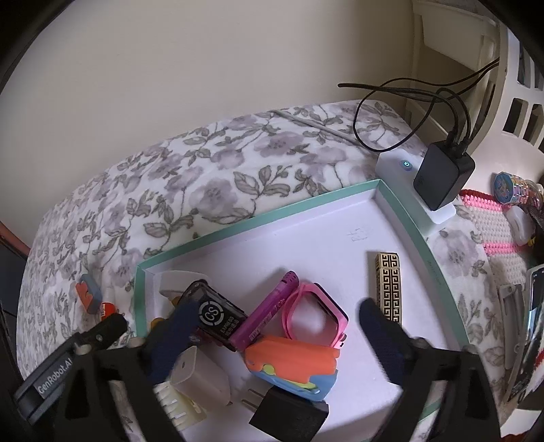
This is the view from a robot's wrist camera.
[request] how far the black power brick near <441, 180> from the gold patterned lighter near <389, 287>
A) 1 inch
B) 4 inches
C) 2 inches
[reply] B) 4 inches
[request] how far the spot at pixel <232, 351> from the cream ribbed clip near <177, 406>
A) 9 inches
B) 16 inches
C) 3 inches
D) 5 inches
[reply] C) 3 inches
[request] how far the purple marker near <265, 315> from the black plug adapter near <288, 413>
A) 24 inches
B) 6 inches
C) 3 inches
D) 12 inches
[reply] C) 3 inches
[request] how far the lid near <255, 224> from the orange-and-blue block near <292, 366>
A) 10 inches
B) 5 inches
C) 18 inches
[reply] B) 5 inches
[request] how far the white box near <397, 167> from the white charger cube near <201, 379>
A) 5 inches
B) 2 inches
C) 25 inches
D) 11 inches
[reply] D) 11 inches
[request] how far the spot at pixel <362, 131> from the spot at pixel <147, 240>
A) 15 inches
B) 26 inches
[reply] A) 15 inches
